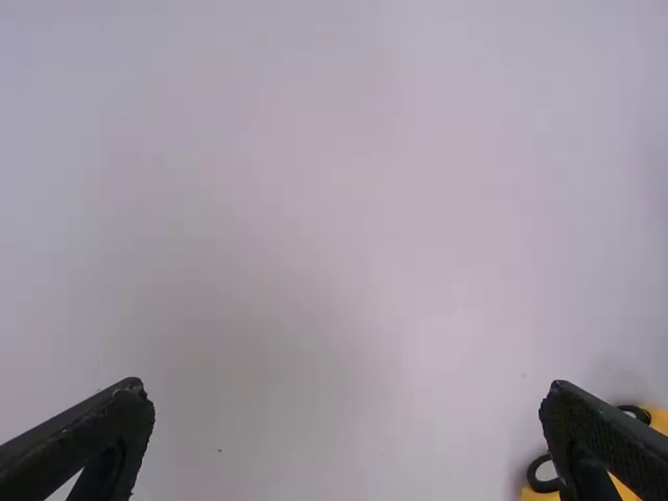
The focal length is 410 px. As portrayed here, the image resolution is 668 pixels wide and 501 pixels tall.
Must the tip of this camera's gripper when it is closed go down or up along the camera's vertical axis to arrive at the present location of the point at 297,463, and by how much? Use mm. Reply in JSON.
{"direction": "down", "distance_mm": 81}

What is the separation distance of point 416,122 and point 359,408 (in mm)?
175

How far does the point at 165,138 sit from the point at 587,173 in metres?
0.26

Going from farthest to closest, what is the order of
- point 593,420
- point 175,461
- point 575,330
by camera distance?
point 575,330
point 175,461
point 593,420

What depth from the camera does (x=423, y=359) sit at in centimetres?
23.4

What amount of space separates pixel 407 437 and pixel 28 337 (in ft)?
0.72

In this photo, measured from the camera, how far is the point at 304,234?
0.790 feet

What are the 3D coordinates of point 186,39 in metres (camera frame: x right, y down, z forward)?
(-0.099, -0.136, 0.254)

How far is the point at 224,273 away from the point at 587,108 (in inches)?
9.91

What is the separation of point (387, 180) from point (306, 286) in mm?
81

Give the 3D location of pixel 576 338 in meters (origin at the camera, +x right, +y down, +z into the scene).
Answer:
(0.139, 0.050, 0.241)

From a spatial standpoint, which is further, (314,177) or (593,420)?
(314,177)

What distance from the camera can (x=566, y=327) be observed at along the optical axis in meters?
0.24

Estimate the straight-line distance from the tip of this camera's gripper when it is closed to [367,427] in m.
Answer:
0.15

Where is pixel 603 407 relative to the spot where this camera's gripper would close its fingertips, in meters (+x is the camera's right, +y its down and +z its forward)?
(0.049, -0.006, -0.019)

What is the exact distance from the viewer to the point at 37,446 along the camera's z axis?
0.06 metres

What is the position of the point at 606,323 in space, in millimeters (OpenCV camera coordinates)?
(159, 41, 243)

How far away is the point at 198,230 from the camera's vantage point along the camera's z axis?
23.8cm

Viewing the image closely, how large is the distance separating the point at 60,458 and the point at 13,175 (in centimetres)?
23.8

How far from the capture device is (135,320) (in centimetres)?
22.8

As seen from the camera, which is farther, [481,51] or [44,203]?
[481,51]

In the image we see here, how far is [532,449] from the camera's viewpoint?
0.757ft

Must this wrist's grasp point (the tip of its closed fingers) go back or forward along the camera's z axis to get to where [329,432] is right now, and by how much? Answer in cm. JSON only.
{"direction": "forward", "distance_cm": 13.1}

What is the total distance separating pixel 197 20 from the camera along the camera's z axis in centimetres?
25.7

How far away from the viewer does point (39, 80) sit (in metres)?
0.24

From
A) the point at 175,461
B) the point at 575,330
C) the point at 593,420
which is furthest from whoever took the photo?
the point at 575,330

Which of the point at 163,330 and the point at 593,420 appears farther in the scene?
the point at 163,330
